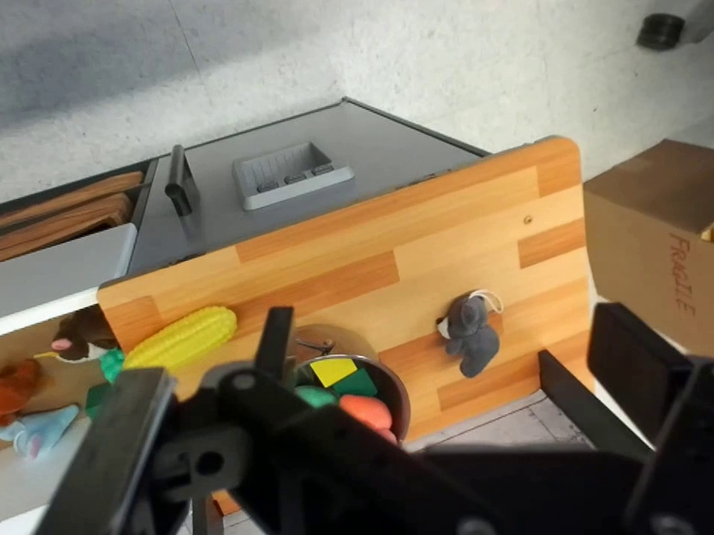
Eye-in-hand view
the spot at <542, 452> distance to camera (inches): 3.7
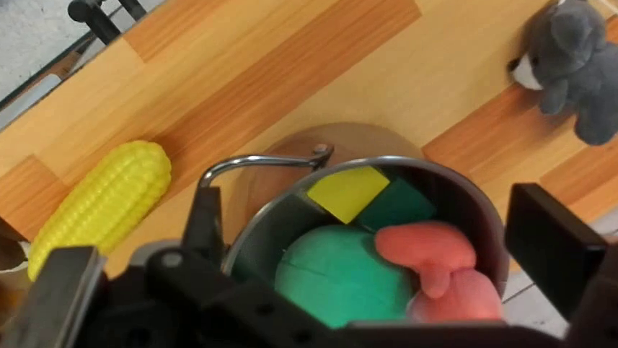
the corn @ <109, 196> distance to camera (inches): 9.2
